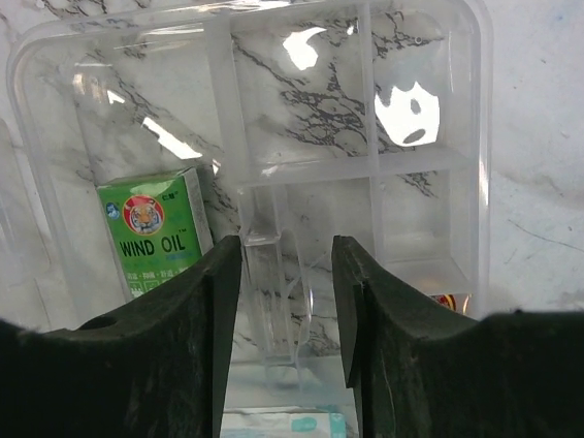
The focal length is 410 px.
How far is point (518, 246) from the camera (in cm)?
16.4
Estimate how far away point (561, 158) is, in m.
0.153
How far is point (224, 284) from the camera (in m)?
0.111
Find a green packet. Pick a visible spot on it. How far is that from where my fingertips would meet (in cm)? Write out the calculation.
Where the fingertips would meet: pixel (286, 241), depth ~ 14.9 cm
Green packet: pixel (155, 211), depth ~ 14.4 cm
Forward = object depth - fingertip depth = 14.4 - 14.9 = -0.5 cm
Right of the fingertips ~ -4.7 cm
Down from the fingertips ~ -1.1 cm
Distance = sqrt(forward**2 + right**2 + down**2) = sqrt((-0.5)**2 + (-4.7)**2 + (-1.1)**2) = 4.9 cm
